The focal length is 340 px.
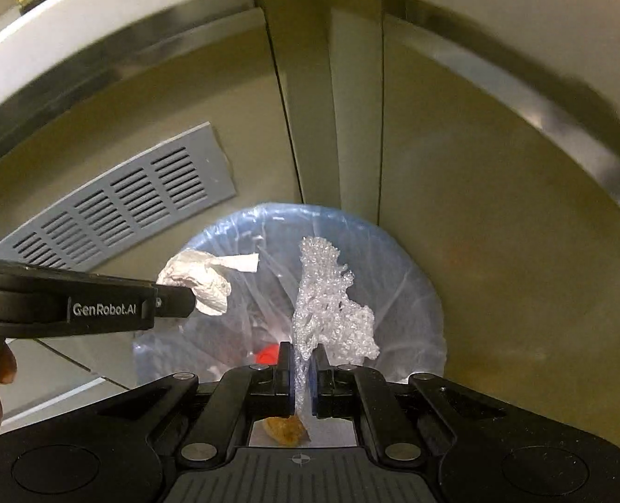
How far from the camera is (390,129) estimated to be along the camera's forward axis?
8.55 inches

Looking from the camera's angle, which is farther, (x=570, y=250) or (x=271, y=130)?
(x=271, y=130)

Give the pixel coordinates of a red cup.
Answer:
(268, 356)

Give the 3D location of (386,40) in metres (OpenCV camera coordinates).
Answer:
(0.044, -0.120, 0.168)

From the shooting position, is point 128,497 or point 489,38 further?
point 489,38

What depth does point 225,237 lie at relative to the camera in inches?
12.51

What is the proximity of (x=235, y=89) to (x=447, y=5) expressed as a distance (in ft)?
0.577

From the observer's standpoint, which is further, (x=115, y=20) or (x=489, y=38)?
(x=115, y=20)

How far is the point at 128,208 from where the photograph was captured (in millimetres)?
260

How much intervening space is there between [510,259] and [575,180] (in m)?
0.064

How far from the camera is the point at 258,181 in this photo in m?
0.306

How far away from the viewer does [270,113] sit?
260 mm

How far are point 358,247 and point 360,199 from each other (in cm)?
5.0

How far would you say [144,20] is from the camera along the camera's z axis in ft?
0.498

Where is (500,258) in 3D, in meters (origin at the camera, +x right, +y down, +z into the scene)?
(0.099, 0.003, 0.163)

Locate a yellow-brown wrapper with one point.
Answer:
(284, 430)

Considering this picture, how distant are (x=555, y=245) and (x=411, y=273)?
146 millimetres

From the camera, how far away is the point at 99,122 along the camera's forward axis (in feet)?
0.649

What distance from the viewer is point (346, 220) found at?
303 mm
